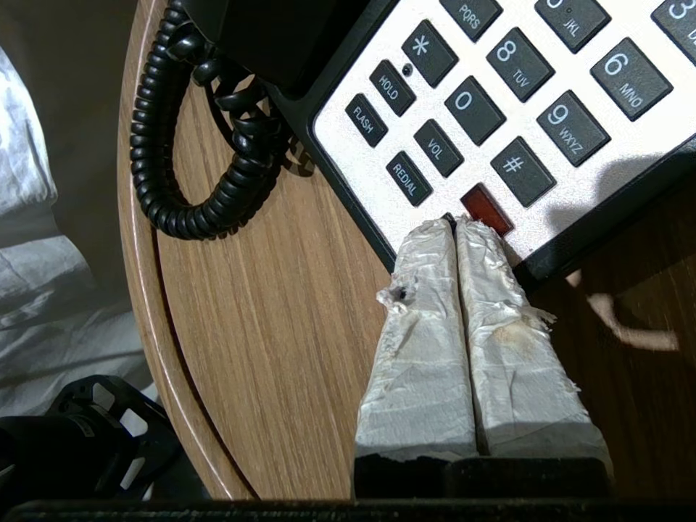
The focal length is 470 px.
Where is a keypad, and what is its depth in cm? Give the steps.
Location: (515, 59)
Endpoints: (500, 42), (539, 88)
Size in pixels = sqrt((539 - 500)**2 + (88 - 42)**2) = 60 px
True size ~ 1.5 cm
Distance = focal length * true size / size in pixels = 470 * 1.5 / 60 = 11.8 cm
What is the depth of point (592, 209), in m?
0.108
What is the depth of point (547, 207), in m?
0.114
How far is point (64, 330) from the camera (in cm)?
47.8
